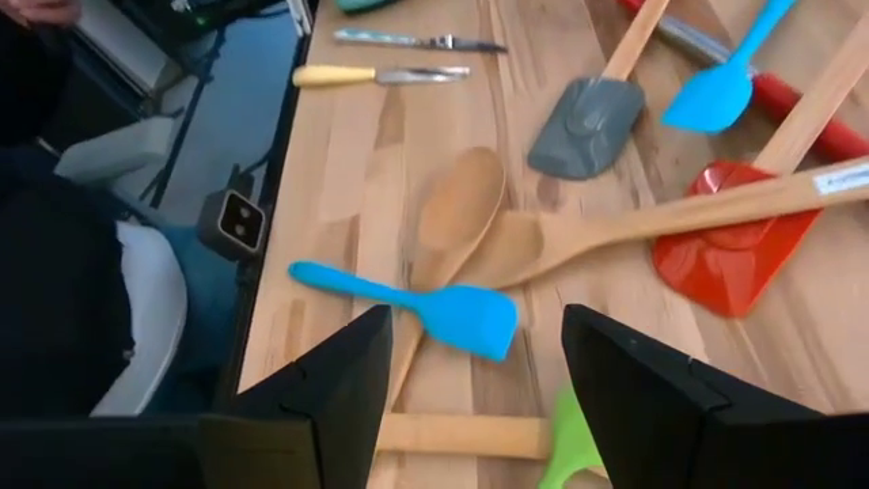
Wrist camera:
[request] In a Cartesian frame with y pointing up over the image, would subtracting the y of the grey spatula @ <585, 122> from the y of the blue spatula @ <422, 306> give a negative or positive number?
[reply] negative
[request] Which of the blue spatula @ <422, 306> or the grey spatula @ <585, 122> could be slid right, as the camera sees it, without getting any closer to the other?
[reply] the grey spatula
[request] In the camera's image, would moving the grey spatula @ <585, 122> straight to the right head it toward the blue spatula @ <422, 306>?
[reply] no
